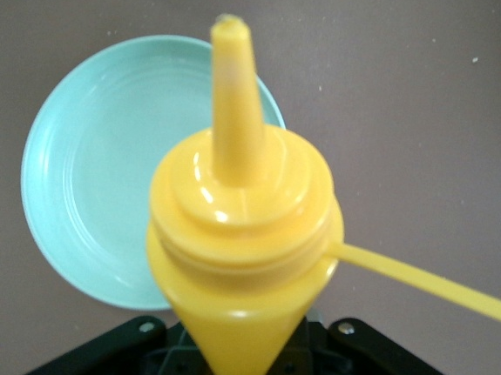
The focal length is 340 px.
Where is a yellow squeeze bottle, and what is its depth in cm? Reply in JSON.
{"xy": [247, 220], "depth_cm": 10.6}
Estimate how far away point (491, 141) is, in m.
0.258
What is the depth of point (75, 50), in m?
0.285
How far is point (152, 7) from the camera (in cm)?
28.7
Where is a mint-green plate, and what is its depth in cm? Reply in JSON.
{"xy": [136, 98], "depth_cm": 26.8}
